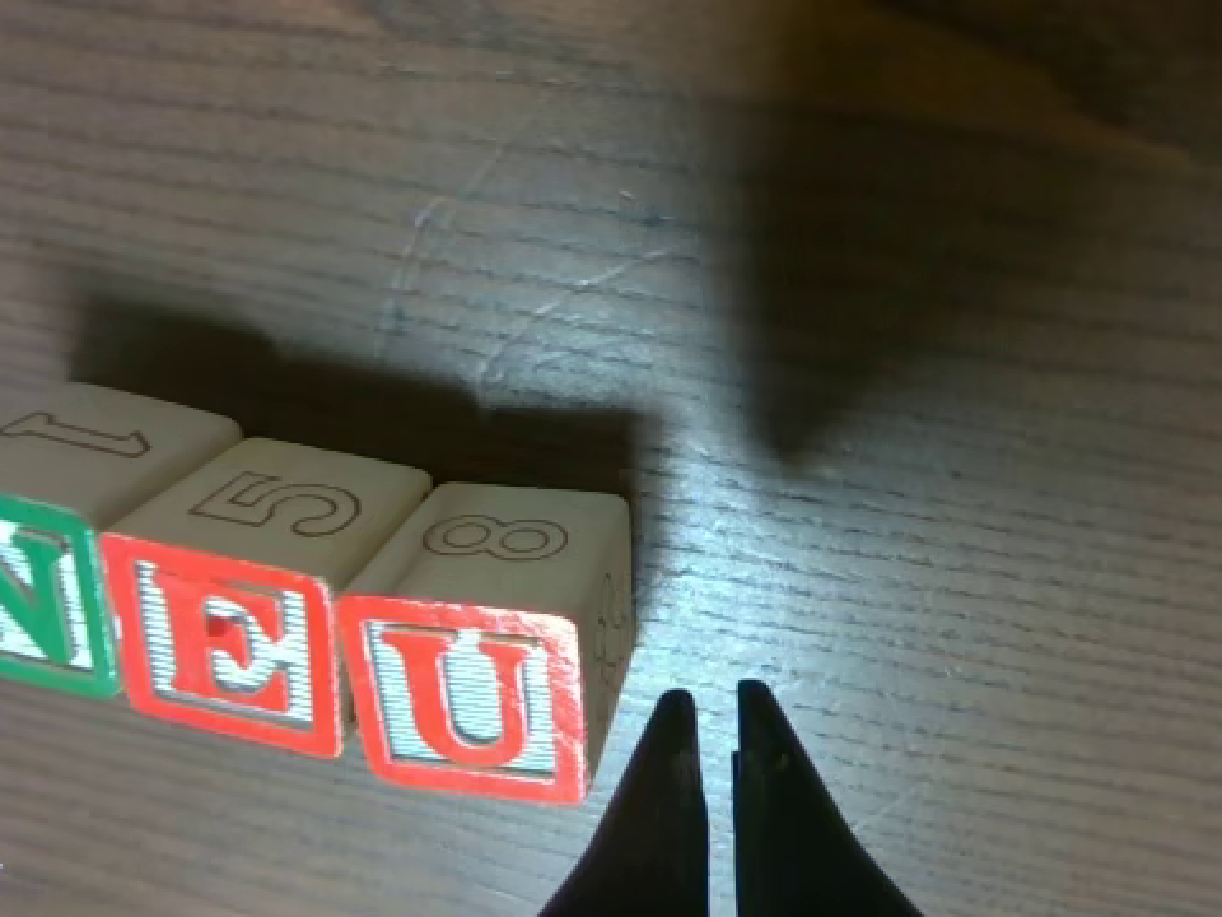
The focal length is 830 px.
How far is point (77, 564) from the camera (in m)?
0.100
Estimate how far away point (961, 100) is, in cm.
9.5
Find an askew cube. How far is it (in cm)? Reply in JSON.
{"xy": [1, 497], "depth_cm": 9.9}
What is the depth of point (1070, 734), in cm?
12.8
